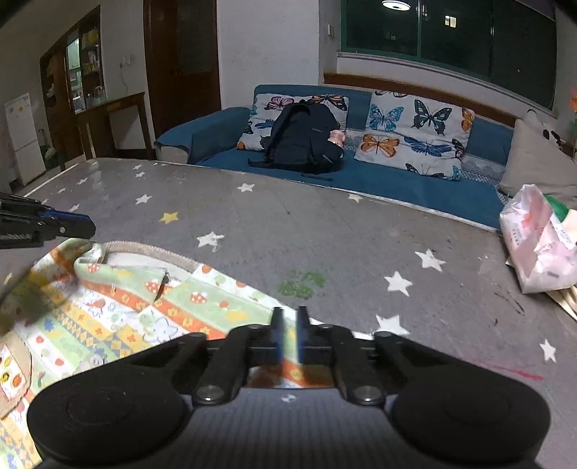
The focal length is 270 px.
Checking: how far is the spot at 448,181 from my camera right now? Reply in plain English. 119.3 cm or so.
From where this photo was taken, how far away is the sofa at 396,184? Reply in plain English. Approximately 112.4 cm.
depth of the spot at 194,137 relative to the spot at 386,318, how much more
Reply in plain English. 103.7 cm farther.
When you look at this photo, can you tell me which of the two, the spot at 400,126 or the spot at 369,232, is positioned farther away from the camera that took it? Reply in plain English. The spot at 400,126, by depth.
